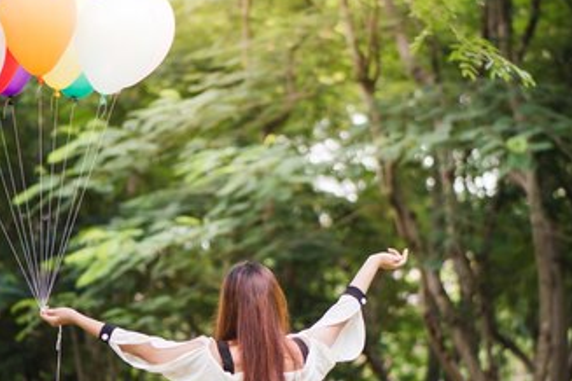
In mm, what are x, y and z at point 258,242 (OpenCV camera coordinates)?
(-282, 520, 15528)

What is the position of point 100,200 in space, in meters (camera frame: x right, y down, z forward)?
(-2.17, 0.11, 18.05)

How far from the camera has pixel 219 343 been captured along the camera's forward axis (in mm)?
5298

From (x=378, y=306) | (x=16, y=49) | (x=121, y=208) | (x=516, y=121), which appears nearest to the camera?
(x=16, y=49)

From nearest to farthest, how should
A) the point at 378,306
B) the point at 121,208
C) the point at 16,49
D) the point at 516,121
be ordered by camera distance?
the point at 16,49
the point at 516,121
the point at 121,208
the point at 378,306

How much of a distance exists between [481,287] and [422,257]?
2.44 m

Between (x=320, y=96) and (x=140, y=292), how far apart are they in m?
3.07

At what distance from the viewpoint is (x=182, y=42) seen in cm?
1712

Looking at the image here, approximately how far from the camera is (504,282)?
19.3 m

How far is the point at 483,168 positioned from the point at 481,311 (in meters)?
3.28

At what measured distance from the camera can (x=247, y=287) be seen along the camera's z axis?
5251mm

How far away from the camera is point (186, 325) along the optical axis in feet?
58.5

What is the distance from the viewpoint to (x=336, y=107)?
16.7 meters

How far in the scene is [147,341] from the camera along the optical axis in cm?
531

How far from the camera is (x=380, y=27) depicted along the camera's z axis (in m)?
15.5

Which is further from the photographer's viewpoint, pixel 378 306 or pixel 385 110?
pixel 378 306

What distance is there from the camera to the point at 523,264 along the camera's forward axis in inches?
752

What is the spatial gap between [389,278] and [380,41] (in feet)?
17.0

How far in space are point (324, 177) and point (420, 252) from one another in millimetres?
1206

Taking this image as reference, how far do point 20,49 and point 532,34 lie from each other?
8911 millimetres

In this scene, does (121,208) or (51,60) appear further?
(121,208)

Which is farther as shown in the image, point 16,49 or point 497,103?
point 497,103

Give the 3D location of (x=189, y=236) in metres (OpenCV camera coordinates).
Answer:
(-0.94, 0.45, 15.03)
